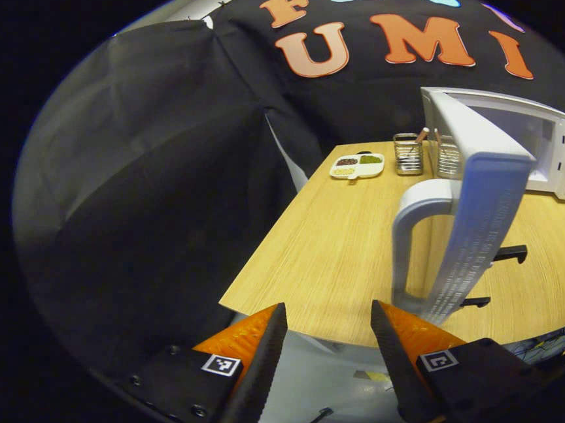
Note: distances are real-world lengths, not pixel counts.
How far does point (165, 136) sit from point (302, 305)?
2.168ft

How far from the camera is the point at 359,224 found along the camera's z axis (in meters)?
0.38

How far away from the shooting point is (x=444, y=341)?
6.0 cm

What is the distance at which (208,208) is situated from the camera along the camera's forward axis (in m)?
0.73

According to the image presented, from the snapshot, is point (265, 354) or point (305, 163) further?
point (305, 163)

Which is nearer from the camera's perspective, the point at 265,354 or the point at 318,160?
the point at 265,354

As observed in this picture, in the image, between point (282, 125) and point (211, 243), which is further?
point (282, 125)

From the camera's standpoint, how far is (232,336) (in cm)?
9.5

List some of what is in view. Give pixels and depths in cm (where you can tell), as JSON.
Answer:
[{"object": "divided snack plate", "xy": [357, 165], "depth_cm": 57.6}, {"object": "white microwave oven", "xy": [560, 153]}]

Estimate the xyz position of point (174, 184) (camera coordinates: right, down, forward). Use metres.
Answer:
(-0.349, -0.099, 0.604)

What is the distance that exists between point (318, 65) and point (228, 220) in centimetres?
81.4

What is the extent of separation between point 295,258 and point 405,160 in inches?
15.07

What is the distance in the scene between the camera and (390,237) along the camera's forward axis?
1.054 ft

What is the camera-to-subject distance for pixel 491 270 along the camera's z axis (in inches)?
6.91

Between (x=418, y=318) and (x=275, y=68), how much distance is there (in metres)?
1.10

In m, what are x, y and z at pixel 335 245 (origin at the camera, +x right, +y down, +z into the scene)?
(0.093, 0.069, 0.355)

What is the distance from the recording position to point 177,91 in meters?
0.56

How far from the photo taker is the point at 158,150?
547mm
